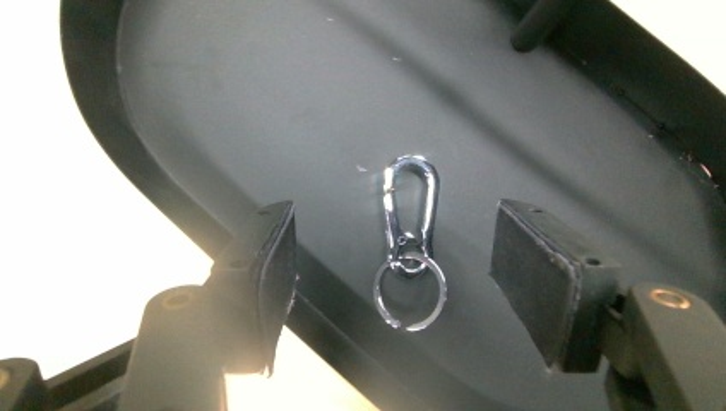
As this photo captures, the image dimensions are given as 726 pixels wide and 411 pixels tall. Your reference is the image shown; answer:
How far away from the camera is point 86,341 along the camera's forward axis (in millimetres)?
157

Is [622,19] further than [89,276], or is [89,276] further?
[89,276]

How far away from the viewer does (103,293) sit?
15.7 centimetres

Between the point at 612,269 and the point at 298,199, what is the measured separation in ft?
0.377

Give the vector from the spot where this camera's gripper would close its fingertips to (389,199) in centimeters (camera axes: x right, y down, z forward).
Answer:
(0.2, -0.9, 4.2)

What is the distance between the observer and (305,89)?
156 mm

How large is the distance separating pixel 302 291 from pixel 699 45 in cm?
19.0

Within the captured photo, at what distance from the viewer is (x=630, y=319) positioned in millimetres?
63

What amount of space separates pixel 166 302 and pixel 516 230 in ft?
0.255

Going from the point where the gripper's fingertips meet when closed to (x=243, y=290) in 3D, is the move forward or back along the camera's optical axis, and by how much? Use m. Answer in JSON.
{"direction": "back", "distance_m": 0.045}

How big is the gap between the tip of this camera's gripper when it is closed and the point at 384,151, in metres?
0.051

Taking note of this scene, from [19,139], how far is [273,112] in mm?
111

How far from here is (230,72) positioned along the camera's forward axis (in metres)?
0.158

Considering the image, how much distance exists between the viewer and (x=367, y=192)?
15.5 cm

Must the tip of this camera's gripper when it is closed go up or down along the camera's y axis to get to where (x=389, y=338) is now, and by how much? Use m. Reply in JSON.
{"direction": "down", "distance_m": 0.049}

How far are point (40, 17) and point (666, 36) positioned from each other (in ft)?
0.867

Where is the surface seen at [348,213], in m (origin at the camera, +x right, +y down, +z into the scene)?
(-0.006, 0.003, 0.155)

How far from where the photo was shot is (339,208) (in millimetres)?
155

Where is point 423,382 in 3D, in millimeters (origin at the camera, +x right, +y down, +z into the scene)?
(25, 74, 153)

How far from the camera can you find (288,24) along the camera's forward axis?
157mm

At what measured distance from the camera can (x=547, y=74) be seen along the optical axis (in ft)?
0.498

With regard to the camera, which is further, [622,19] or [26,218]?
[26,218]

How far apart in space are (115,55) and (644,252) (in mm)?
237

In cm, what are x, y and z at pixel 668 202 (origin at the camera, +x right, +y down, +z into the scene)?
(12.4, -0.1, 15.0)
